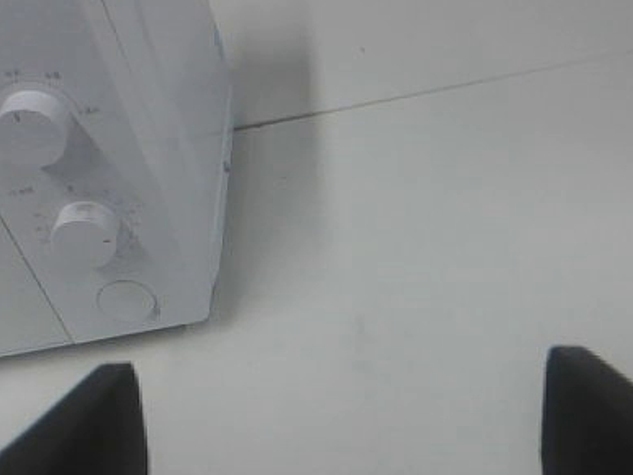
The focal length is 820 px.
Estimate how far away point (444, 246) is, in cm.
52.5
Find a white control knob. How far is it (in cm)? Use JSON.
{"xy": [33, 122], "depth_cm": 39.3}
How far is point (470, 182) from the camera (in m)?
0.571
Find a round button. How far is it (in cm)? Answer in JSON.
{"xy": [126, 302], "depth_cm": 48.1}
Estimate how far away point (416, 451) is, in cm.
41.5
